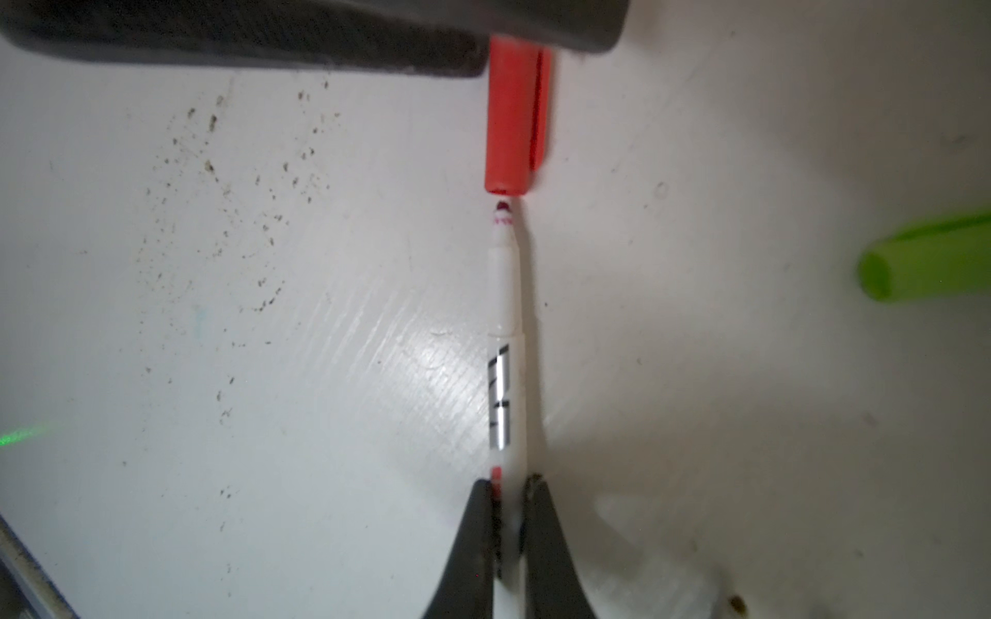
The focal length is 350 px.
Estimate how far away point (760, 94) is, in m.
0.076
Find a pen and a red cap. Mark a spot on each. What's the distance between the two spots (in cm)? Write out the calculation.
Pen: at (507, 405), depth: about 8.8 cm
Red cap: at (517, 59), depth: about 7.9 cm
Offset across the image: about 7.6 cm
Depth offset = 8.8 - 7.9 = 0.9 cm
Distance = sqrt(offset across the image^2 + depth offset^2) = sqrt(7.6^2 + 0.9^2) = 7.7 cm
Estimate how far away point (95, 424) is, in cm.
14.1
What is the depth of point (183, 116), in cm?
11.6
